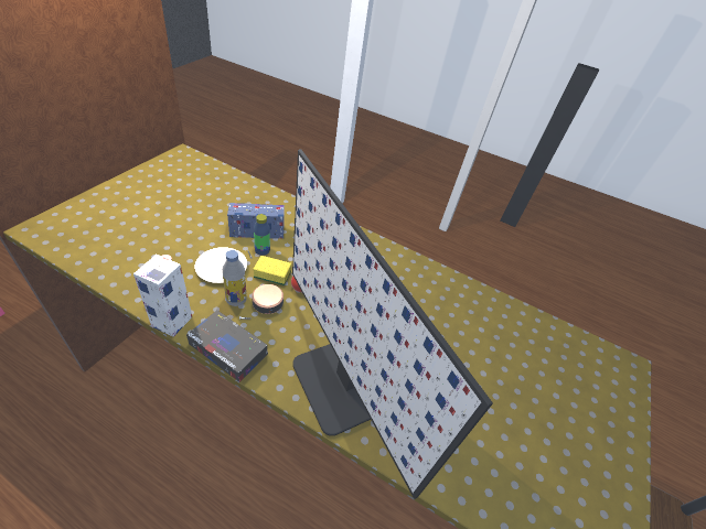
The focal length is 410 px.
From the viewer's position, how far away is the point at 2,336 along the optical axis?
1.806 meters

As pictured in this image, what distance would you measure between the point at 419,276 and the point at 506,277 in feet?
4.641

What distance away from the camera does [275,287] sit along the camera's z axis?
115.2cm

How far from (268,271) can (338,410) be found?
0.447 m

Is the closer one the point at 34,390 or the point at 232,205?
the point at 232,205

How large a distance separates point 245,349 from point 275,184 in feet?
6.735

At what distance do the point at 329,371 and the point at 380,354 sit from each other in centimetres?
31.4

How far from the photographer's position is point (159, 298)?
935 millimetres

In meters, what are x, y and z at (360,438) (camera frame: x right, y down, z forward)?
(0.016, 0.389, 0.921)

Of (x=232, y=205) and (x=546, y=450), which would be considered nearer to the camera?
(x=546, y=450)

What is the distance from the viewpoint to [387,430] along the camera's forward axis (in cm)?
79.3

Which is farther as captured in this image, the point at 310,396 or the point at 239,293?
the point at 239,293

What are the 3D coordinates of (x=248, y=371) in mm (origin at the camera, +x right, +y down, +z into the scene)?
(-251, 259, 991)

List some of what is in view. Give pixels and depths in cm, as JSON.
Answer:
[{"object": "monitor", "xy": [375, 343], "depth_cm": 74.5}, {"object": "sponge", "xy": [273, 270], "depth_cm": 119.2}, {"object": "bottle", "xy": [234, 279], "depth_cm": 105.5}, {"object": "plate", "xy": [214, 263], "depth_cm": 122.4}]

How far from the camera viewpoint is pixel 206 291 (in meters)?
1.153

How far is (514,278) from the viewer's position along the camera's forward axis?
252.4 cm

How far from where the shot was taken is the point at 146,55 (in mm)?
1360

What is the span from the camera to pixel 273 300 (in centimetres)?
111.8
